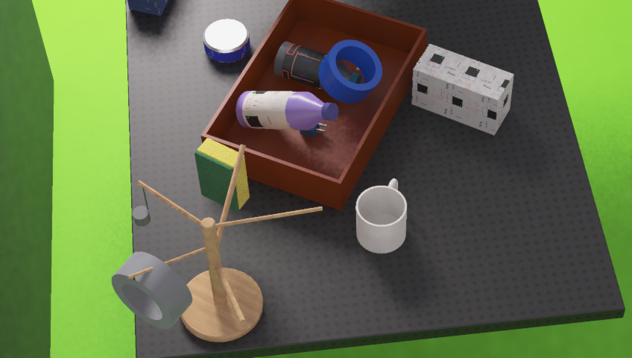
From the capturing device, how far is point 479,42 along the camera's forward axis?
256.9 centimetres

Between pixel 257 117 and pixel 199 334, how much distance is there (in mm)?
412

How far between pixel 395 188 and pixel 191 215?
0.409 metres

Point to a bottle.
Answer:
[283,110]

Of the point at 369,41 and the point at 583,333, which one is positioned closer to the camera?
the point at 369,41

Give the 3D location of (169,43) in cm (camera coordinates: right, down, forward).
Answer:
(-27.3, -25.3, 259.4)

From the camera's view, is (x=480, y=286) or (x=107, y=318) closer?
(x=480, y=286)

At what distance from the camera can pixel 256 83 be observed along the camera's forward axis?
251.2cm

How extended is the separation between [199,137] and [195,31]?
0.258 meters

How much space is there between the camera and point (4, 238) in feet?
8.368

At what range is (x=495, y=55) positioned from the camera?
8.363 feet

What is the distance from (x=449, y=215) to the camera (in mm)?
2333

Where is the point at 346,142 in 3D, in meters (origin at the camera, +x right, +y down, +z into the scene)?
(0.053, -0.063, 2.432)

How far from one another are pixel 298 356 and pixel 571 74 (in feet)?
3.316

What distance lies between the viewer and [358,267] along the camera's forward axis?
2.276 metres

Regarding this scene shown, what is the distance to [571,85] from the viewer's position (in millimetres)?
3336

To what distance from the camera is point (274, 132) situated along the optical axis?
8.043 ft

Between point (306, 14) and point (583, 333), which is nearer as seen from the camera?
point (306, 14)
